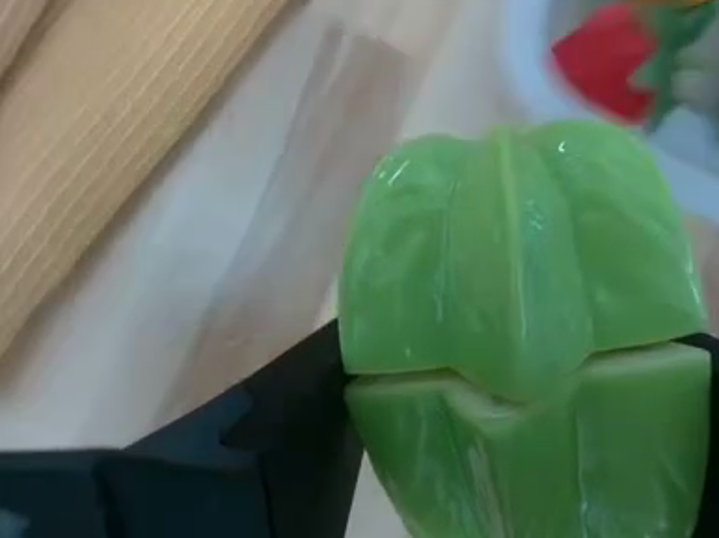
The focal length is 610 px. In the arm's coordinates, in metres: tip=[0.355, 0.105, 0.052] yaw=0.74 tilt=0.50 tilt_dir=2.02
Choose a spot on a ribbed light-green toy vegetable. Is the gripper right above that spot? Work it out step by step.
Ribbed light-green toy vegetable: at (524, 324)
Spot straight below the gripper: (494, 333)
Offset right in the image: about -0.004 m
Offset up in the image: about 0.003 m
Image right, in the arm's axes = (cos(yaw), sin(yaw)) = (cos(0.74), sin(0.74)) = (0.738, 0.674)
Image up, in the arm's axes = (-sin(yaw), cos(yaw)) = (-0.674, 0.738)
Move = offset right * image right + offset up * image up = -0.004 * (0.738, 0.674) + 0.003 * (-0.674, 0.738) = (-0.005, 0.000) m
Goal = tip + move = (0.355, 0.105) + (-0.005, 0.000) = (0.350, 0.105) m
Length of the move = sqrt((-0.005)^2 + 0.000^2) = 0.005 m
Lined up (within 0.02 m)? 0.005 < 0.02, so yes
